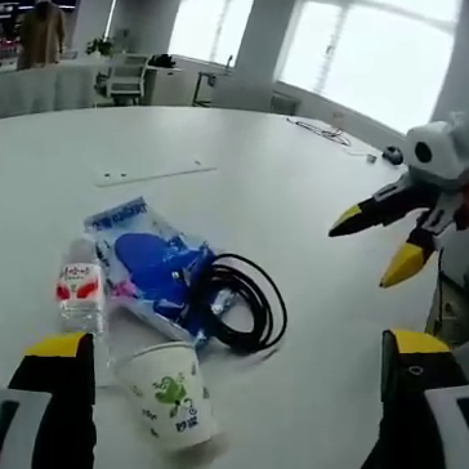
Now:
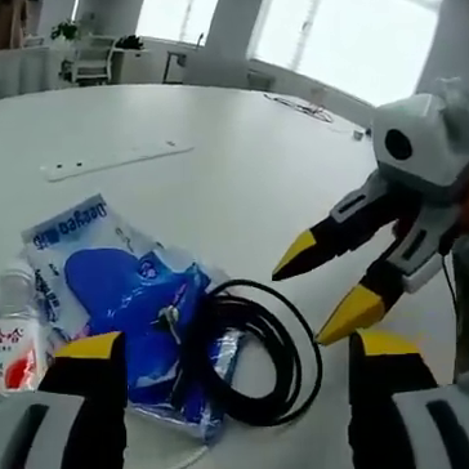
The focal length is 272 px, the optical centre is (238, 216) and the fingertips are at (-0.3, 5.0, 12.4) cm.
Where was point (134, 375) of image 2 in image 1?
[159, 299]
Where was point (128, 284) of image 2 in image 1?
[159, 255]
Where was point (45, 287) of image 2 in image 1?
[101, 255]
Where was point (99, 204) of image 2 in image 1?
[141, 204]
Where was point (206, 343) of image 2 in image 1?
[206, 294]
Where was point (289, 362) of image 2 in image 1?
[263, 313]
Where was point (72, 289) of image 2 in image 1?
[119, 257]
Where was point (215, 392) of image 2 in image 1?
[210, 322]
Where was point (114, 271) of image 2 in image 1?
[149, 247]
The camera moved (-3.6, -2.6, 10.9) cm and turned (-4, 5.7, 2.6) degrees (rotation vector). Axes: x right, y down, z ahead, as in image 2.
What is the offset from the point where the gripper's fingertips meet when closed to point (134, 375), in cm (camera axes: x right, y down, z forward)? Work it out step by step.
Same point in image 1: (159, 299)
Lens distortion: too large to triangulate
Depth by eye ≈ 13.2 cm
Right of the camera ≈ -6.1 cm
Down from the camera ≈ 9.4 cm
Offset = (right, down, depth) - fingertips = (-6.1, 9.4, 13.2) - (-0.3, 5.0, 12.4) = (-5.8, 4.4, 0.8) cm
Is that point where the fingertips would close? no
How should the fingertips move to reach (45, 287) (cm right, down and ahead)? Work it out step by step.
Same point in image 1: (101, 255)
Lens distortion: too large to triangulate
Depth by eye ≈ 18.7 cm
Right of the camera ≈ -16.7 cm
Down from the camera ≈ 6.2 cm
Offset = (right, down, depth) - fingertips = (-16.7, 6.2, 18.7) - (-0.3, 5.0, 12.4) = (-16.4, 1.2, 6.3) cm
Is that point where the fingertips would close? no
